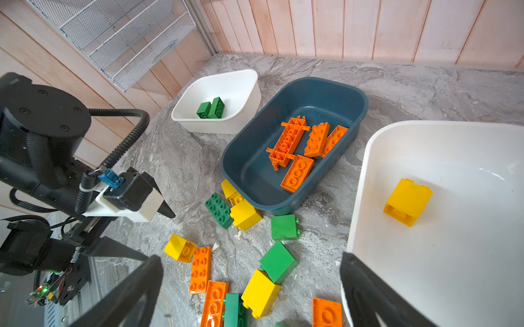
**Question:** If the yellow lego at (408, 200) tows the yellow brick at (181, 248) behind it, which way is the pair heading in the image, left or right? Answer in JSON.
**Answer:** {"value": "right"}

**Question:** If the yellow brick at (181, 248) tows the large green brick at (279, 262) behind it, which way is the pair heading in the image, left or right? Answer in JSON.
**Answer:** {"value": "left"}

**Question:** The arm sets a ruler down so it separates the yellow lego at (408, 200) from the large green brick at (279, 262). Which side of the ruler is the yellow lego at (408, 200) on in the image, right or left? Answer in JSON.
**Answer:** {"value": "right"}

